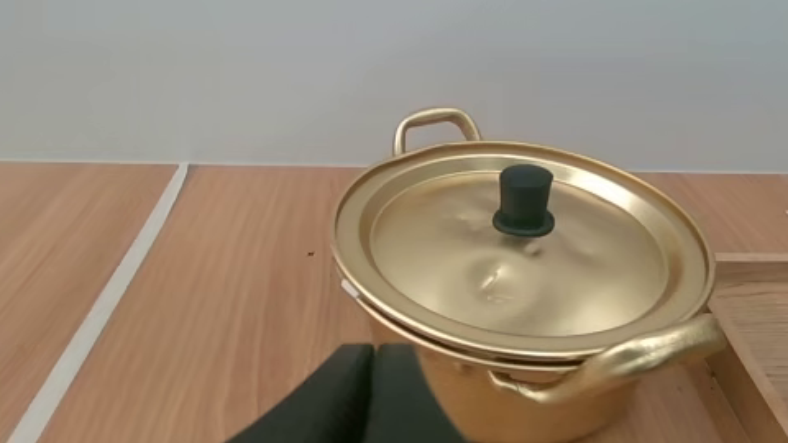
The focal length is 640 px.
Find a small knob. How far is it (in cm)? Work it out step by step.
Location: (526, 199)
Edge pixels: (522, 164), (522, 237)
Size in the image = 237 - 164 = 73 px
Physical size ≈ 3.2 cm
Depth = focal length · physical size / size in the image = 640 · 3.2 / 73 = 28.1 cm
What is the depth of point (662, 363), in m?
0.202
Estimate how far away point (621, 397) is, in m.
0.273
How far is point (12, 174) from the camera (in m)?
0.460
